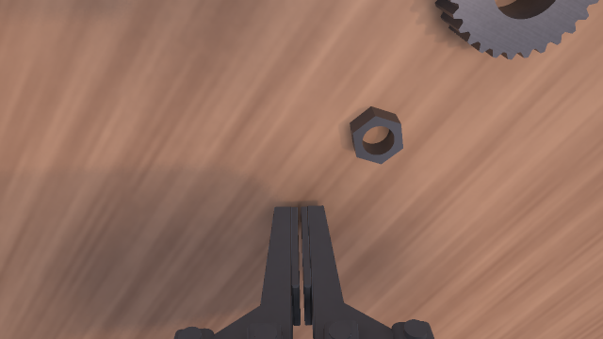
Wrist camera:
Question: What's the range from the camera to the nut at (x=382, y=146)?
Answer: Roughly 12.5 centimetres.

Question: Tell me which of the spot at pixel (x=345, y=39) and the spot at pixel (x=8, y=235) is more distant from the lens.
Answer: The spot at pixel (x=8, y=235), I'd say.

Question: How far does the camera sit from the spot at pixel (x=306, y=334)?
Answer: Maybe 16.9 centimetres.

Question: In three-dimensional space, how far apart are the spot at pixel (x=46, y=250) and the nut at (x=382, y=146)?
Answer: Estimated: 11.0 centimetres.

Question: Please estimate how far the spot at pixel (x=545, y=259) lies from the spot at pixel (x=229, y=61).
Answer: Roughly 12.4 centimetres in a straight line.

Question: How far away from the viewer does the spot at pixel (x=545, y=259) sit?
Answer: 15.4 centimetres.

